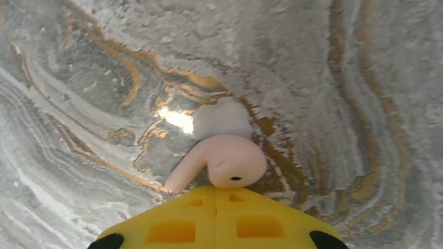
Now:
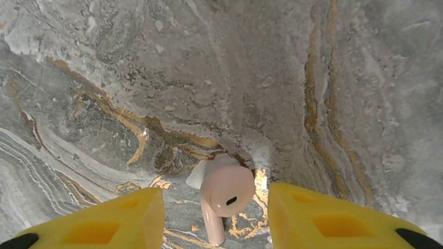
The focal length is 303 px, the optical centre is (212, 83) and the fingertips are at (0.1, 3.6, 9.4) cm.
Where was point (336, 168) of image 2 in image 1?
[365, 121]
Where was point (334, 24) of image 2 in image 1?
out of view
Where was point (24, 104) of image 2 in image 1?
[12, 34]
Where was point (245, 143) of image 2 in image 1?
[254, 84]
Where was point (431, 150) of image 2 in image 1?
out of view
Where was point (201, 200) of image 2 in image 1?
[201, 155]
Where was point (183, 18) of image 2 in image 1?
out of view
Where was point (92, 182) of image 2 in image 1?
[84, 127]
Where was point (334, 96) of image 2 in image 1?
[367, 24]
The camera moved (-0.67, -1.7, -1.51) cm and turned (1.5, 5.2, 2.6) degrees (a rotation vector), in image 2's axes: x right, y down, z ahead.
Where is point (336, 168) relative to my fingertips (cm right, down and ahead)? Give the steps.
Match in image 1: (365, 121)
Lens distortion: small
Corrected for the turn = (365, 121) rotated by (-1.5, -5.2, -2.6) degrees = (334, 121)
Parallax in y = 121 − 168 = -47 px
Pixels from centre = 121 − 83 = 38 px
Depth = (focal length × move down − pixels from centre × move ahead) ÷ parallax = (303 × (-1.7) − 38 × (-1.51)) ÷ (-47) = (-515.1 − (-57.38)) ÷ (-47) = -457.72 ÷ (-47) = 9.7 cm
Right of the camera = (x − centre x) × depth ÷ focal length = (336 − 212) × 9.7 ÷ 303 = 4.0 cm
Down from the camera = (y − centre y) × depth ÷ focal length = (168 − 83) × 9.7 ÷ 303 = 2.7 cm
From the fingertips = (right, down, depth) − fingertips = (4.0, 2.7, 9.7) − (0.1, 3.6, 9.4) = (3.9, -0.9, 0.3) cm
Would the fingertips close on that exact spot? maybe
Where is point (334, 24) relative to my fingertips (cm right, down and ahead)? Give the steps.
Match in image 1: out of view, so can't triangulate
Depth ≈ 8.1 cm
Right of the camera = (x − centre x) × depth ÷ focal length = (334 − 212) × 8.1 ÷ 303 = 3.3 cm
Down from the camera = (y − centre y) × depth ÷ focal length = (24 − 83) × 8.1 ÷ 303 = -1.6 cm
From the fingertips = (right, down, depth) − fingertips = (3.3, -1.6, 8.1) − (0.1, 3.6, 9.4) = (3.2, -5.2, -1.3) cm
Would the fingertips close on that exact spot? no
